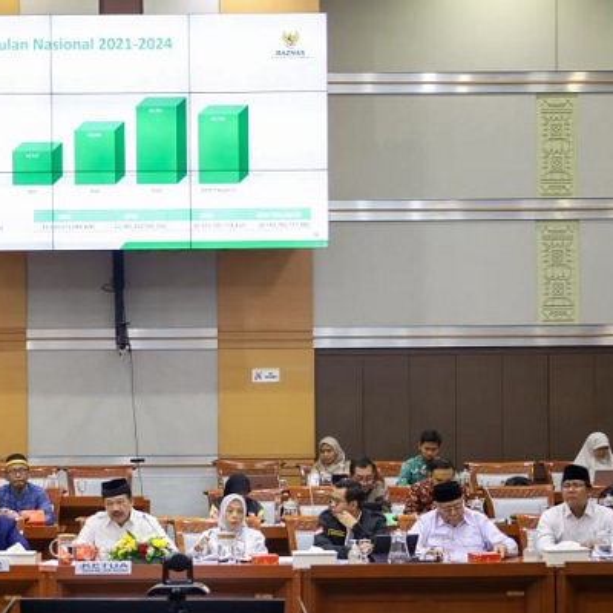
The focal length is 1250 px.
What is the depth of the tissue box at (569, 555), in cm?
747.9
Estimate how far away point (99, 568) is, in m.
7.301
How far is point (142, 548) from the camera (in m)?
7.578
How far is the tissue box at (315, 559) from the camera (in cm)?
747.3
